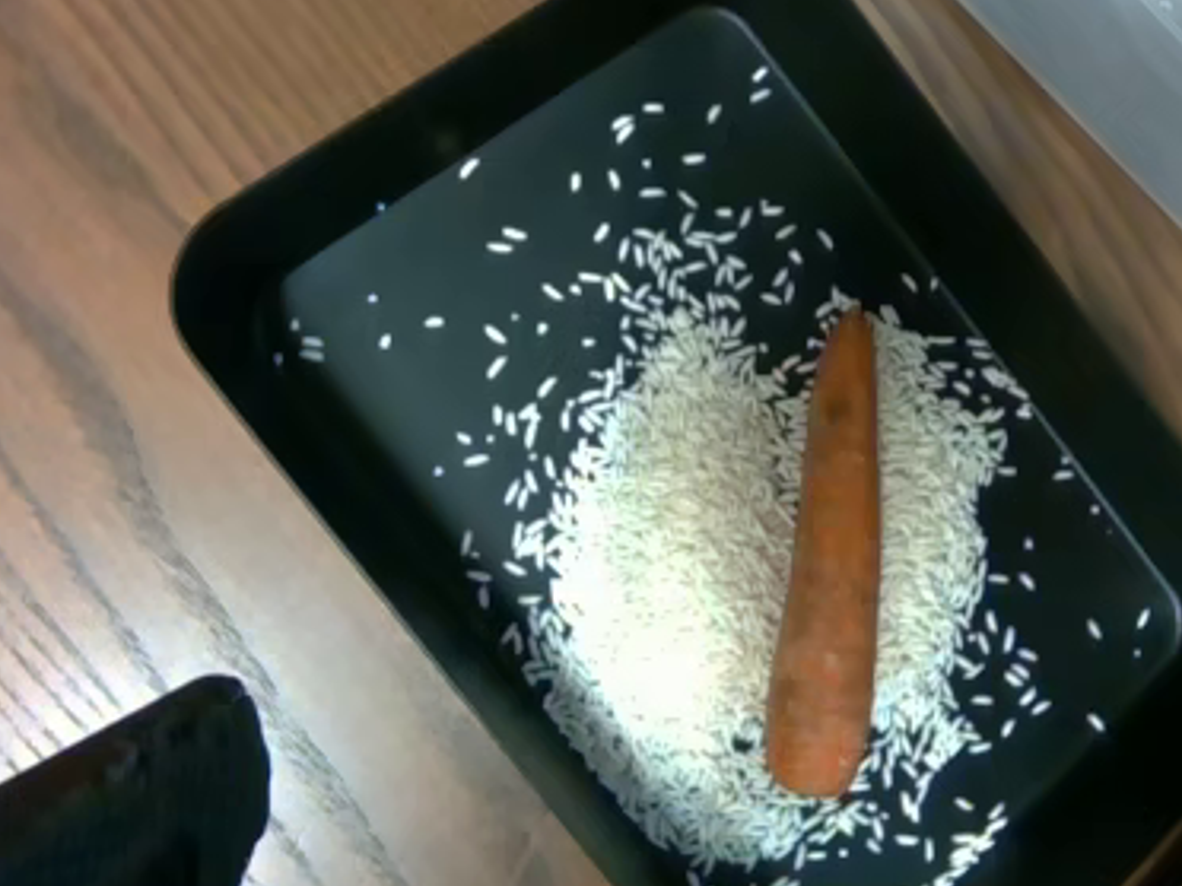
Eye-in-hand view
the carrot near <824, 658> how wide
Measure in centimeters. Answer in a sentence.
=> I'd put it at 2.2 centimeters.
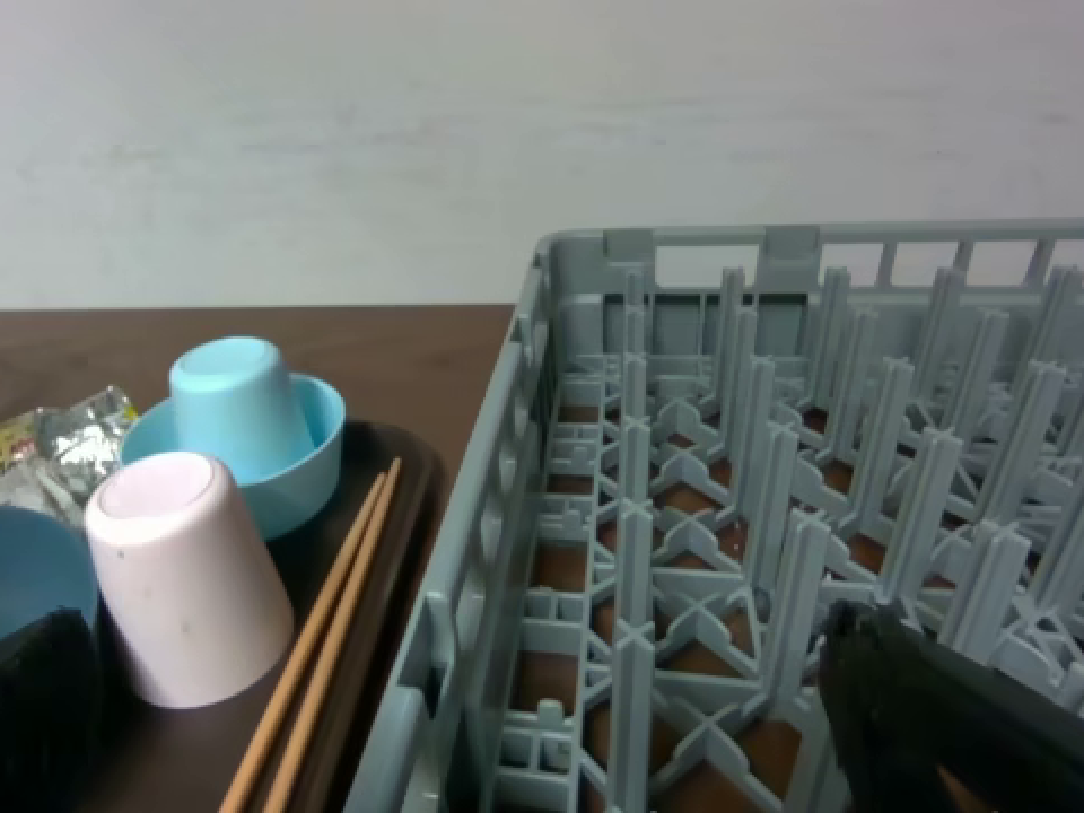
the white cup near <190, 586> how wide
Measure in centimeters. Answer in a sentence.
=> I'd put it at 6.1 centimeters.
